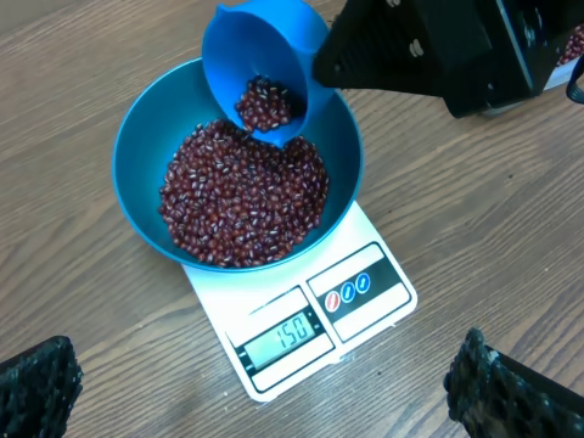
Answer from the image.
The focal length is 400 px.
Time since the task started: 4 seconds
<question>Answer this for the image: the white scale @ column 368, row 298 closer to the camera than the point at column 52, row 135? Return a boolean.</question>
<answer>True</answer>
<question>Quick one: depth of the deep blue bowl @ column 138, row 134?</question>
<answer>280 mm.</answer>
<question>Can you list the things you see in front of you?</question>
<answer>I see a blue bowl of dark red beans, a blue cup with more beans, a white digital scale, a wooden table and parts of black grippers.</answer>
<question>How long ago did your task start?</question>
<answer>My task started 4 seconds ago.</answer>
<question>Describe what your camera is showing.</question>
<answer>A black gripper holds a blue cup of dark red beans tipped over a blue bowl of beans, which sits on a white digital scale on a wooden surface.</answer>
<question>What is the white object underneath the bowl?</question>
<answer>A digital kitchen scale</answer>
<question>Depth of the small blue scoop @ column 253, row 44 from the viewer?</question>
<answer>253 mm.</answer>
